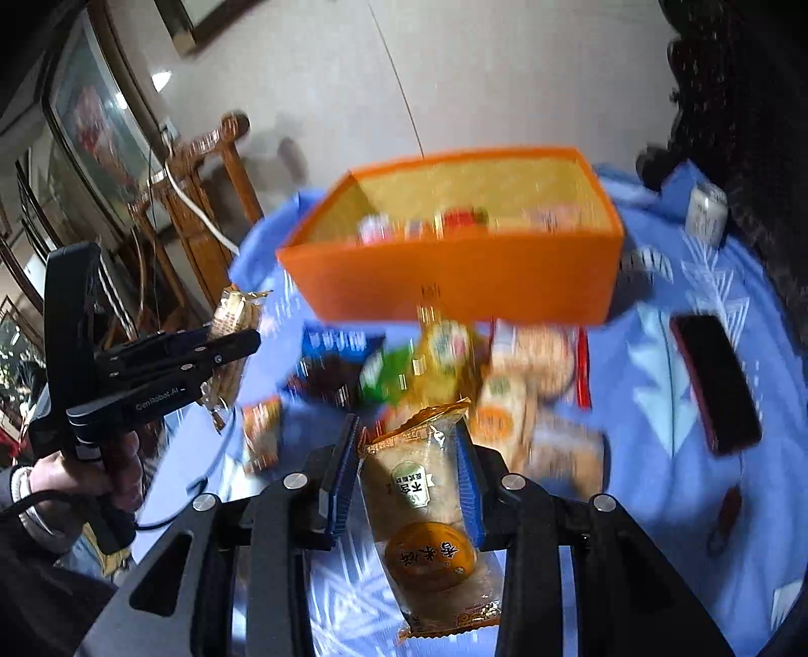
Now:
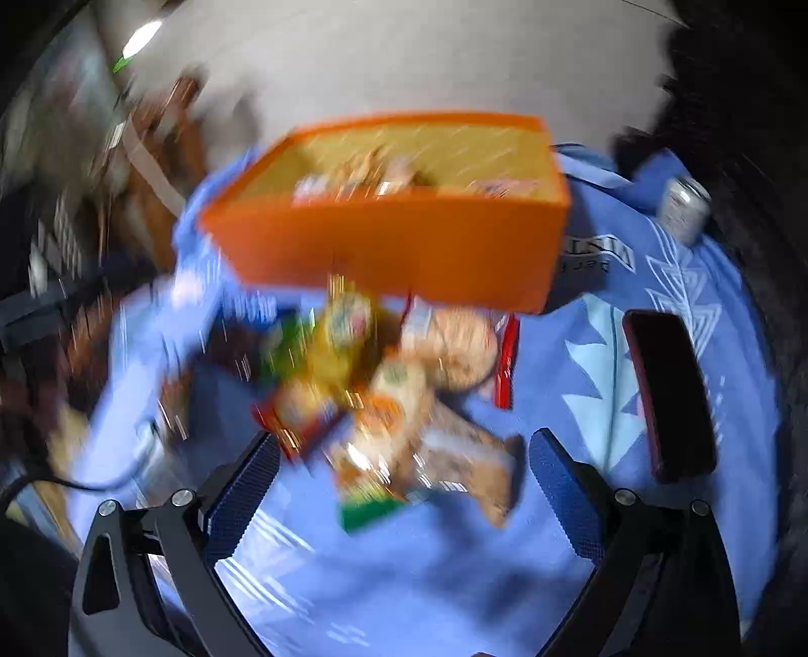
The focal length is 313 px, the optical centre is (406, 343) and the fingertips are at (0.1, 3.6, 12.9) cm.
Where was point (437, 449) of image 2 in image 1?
[545, 445]
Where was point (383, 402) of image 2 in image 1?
[492, 411]
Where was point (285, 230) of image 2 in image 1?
[361, 268]
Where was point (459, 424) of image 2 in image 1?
[560, 423]
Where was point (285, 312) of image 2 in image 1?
[375, 343]
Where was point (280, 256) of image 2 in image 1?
[358, 293]
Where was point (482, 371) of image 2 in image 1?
[565, 378]
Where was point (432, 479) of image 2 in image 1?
[544, 470]
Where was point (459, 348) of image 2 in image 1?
[543, 361]
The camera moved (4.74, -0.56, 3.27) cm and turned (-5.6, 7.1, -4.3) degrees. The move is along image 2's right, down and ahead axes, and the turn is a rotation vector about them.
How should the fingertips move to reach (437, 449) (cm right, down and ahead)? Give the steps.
In image 1: (545, 445)
Lens distortion: too large to triangulate
Depth by eye: about 16.8 cm
Right of the camera: about 1.8 cm
Down from the camera: about 5.9 cm
From the fingertips = (right, down, depth) - fingertips = (1.8, 5.9, 16.8) - (0.1, 3.6, 12.9) = (1.7, 2.3, 3.9) cm
Between the fingers? no
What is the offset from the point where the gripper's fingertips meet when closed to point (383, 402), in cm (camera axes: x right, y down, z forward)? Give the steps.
In image 1: (492, 411)
Lens distortion: too large to triangulate
Depth by eye: about 19.8 cm
Right of the camera = (x - centre x) * depth / focal length = (383 - 406) * 19.8 / 313 = -1.5 cm
Down from the camera = (y - centre y) * depth / focal length = (402 - 343) * 19.8 / 313 = 3.7 cm
From the fingertips = (right, down, depth) - fingertips = (-1.5, 3.7, 19.8) - (0.1, 3.6, 12.9) = (-1.6, 0.1, 6.9) cm
Between the fingers? no
